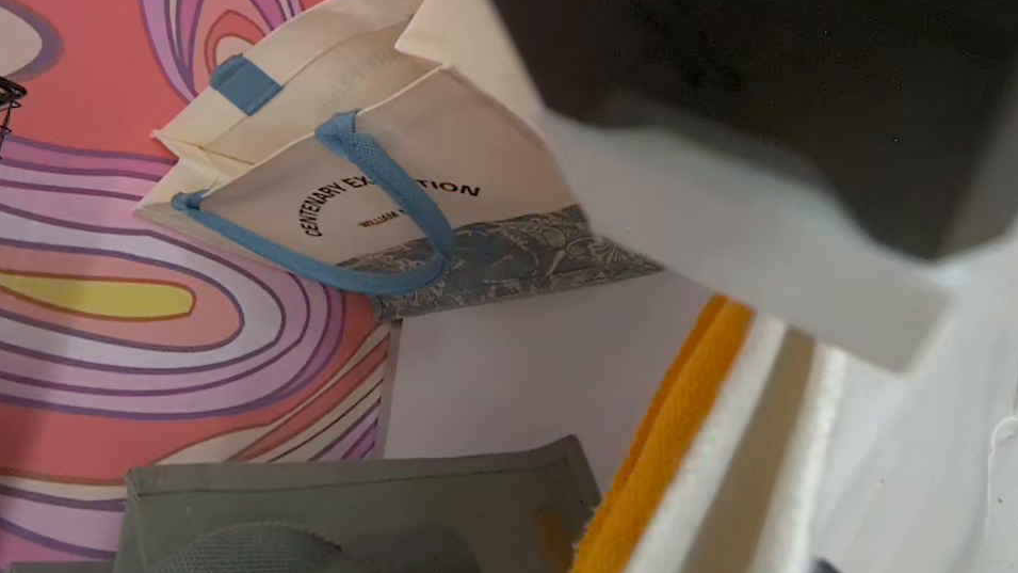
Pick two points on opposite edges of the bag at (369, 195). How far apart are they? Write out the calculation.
Physical span ≈ 27.1 cm
Endpoints: (270, 33), (438, 308)
Span in pixels = sqrt((438 - 270)^2 + (308 - 33)^2) = 322 px
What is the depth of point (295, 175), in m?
0.472
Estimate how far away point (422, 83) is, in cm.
37.0
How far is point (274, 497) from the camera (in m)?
0.348
